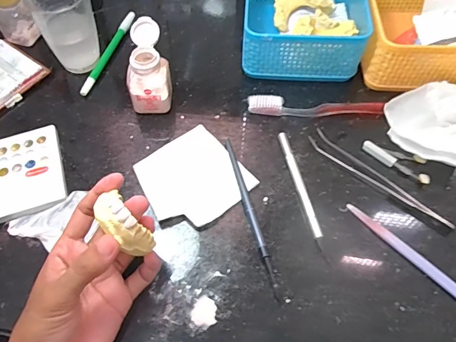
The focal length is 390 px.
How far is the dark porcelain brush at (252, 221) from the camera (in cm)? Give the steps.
Opposite edges: (227, 139), (279, 302)
Actual size parallel to the image plane ≈ 15.9 cm
Size in pixels = √((279 − 227)² + (302 − 139)²) = 171 px
Distance from the camera = focal length × actual size / size in pixels = 390 × 15.9 / 171 = 36.3 cm
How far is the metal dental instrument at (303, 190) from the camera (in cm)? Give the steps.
Opposite edges: (280, 132), (328, 263)
Actual size parallel to the image plane ≈ 13.2 cm
Size in pixels = √((328 − 280)² + (263 − 132)²) = 140 px
Distance from the camera = focal length × actual size / size in pixels = 390 × 13.2 / 140 = 36.8 cm
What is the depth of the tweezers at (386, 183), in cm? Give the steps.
Opposite edges: (316, 131), (454, 229)
Actual size parallel to the image plane ≈ 16.3 cm
Size in pixels = √((454 − 316)² + (229 − 131)²) = 169 px
Distance from the camera = focal length × actual size / size in pixels = 390 × 16.3 / 169 = 37.6 cm
